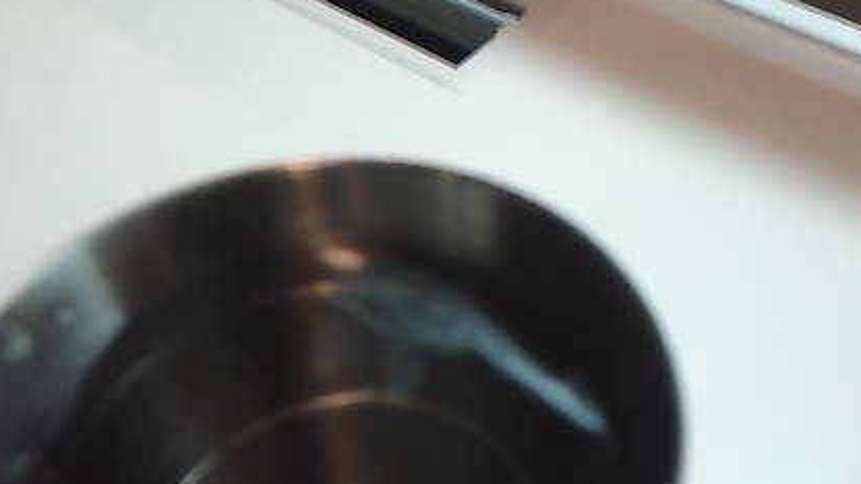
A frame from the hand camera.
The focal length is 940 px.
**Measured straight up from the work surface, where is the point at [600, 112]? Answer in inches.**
0.0 inches

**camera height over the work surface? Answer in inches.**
11.1 inches

